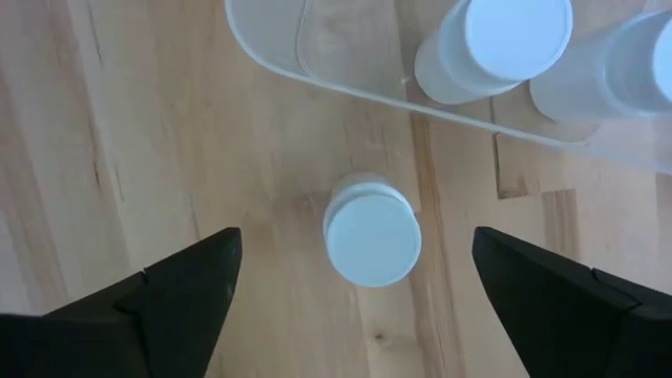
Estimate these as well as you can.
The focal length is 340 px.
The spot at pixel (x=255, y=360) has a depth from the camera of 22.5cm.
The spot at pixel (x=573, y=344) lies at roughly 7.0cm from the camera.
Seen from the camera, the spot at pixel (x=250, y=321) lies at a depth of 22.0cm.
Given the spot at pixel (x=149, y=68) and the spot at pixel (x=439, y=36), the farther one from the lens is the spot at pixel (x=149, y=68).
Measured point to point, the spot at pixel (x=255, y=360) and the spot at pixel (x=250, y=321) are 2.8cm apart.
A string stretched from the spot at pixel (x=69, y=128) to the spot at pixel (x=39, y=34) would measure 5.4cm.
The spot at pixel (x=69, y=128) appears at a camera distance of 20.1cm.
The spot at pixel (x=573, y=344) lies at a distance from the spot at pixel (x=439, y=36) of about 11.4cm.
